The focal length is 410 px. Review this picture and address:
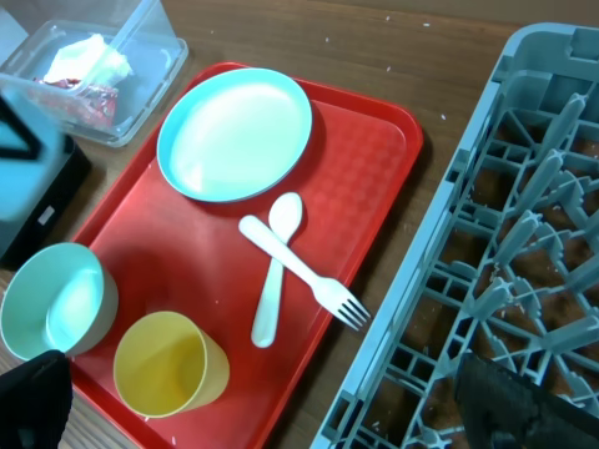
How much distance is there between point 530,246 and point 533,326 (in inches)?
2.51

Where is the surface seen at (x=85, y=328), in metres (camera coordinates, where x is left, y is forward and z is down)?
(0.223, 0.401, 0.108)

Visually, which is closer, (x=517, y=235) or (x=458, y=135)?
(x=517, y=235)

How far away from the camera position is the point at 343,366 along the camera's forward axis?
348 millimetres

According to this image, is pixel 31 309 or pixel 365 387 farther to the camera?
pixel 31 309

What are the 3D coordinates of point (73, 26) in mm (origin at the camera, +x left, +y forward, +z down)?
(371, 626, -324)

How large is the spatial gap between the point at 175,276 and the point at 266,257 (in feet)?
0.325

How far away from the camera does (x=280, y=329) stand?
36.9 centimetres

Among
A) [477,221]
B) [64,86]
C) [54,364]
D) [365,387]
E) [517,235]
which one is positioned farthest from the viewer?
[64,86]

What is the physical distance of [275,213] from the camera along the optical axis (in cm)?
41.3

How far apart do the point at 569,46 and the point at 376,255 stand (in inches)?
8.94

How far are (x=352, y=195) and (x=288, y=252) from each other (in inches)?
3.49

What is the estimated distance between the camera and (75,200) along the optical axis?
0.484m

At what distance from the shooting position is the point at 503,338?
0.332 m

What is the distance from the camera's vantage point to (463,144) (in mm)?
306

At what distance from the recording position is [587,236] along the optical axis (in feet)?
1.152

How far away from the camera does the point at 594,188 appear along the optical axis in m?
0.366

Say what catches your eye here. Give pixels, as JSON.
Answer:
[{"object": "wrapper", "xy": [85, 69]}]
